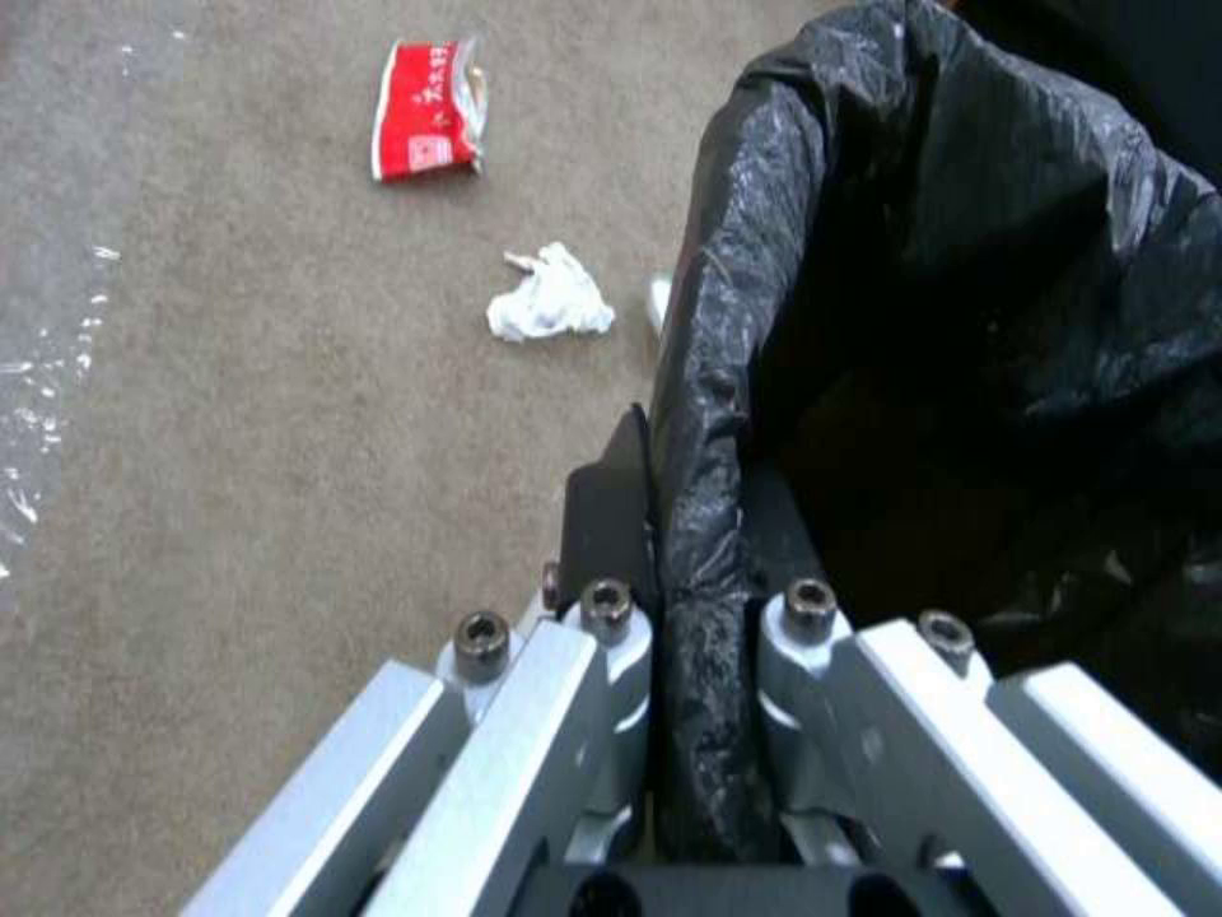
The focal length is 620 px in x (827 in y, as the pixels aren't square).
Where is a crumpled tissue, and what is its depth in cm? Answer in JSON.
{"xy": [550, 296], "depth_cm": 54.8}
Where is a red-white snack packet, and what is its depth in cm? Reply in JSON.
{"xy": [427, 110], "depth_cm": 57.6}
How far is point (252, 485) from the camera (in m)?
0.401
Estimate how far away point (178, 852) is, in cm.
31.0
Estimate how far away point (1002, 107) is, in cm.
13.5
